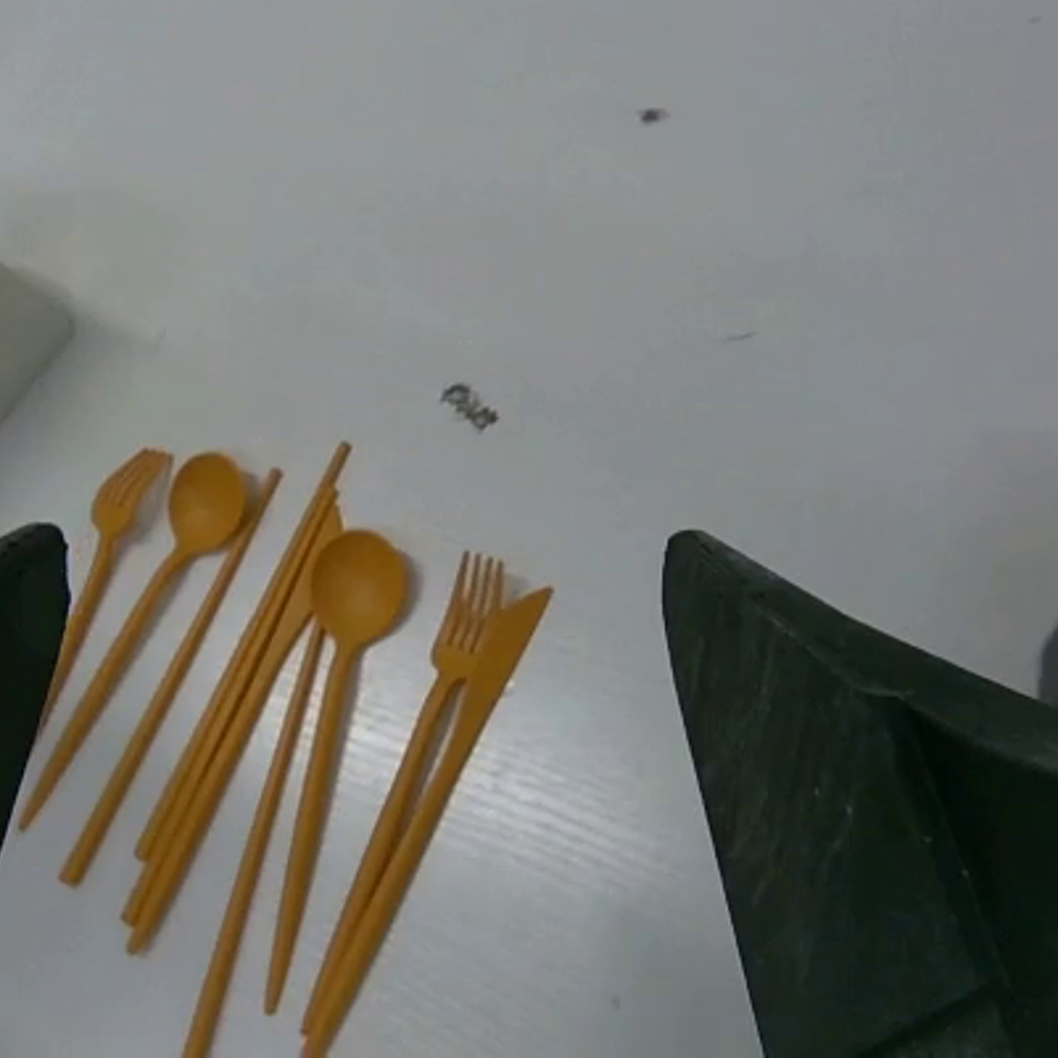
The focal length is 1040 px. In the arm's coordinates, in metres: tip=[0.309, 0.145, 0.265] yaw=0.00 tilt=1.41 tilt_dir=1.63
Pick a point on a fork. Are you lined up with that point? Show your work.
Fork: at (478, 581)
Where the gripper would land if lowered vertically: (637, 825)
Error right in the image ≈ -0.052 m
Error up in the image ≈ 0.094 m
Image right, in the arm's axes = (cos(yaw), sin(yaw)) = (cos(0.00), sin(0.00)) = (1.000, 0.000)
Image up, in the arm's axes = (-sin(yaw), cos(yaw)) = (0.000, 1.000)
Move = error right × image right + error up × image up = -0.052 × (1.000, 0.000) + 0.094 × (0.000, 1.000) = (-0.052, 0.094) m
New position = tip + move = (0.309, 0.145) + (-0.052, 0.094) = (0.257, 0.239) m
Distance to move = √((-0.052)² + 0.094²) = 0.107 m
Lined up (within 0.02 m)? 0.107 ≥ 0.02, so no
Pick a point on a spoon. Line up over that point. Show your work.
Spoon: at (209, 492)
Where the gripper would land if lowered vertically: (637, 825)
Error right in the image ≈ -0.170 m
Error up in the image ≈ 0.145 m
Image right, in the arm's axes = (cos(yaw), sin(yaw)) = (cos(0.00), sin(0.00)) = (1.000, 0.000)
Image up, in the arm's axes = (-sin(yaw), cos(yaw)) = (0.000, 1.000)
Move = error right × image right + error up × image up = -0.170 × (1.000, 0.000) + 0.145 × (0.000, 1.000) = (-0.170, 0.145) m
New position = tip + move = (0.309, 0.145) + (-0.170, 0.145) = (0.139, 0.290) m
Distance to move = √((-0.170)² + 0.145²) = 0.223 m
Lined up before moving (within 0.02 m)? 0.223 ≥ 0.02, so no
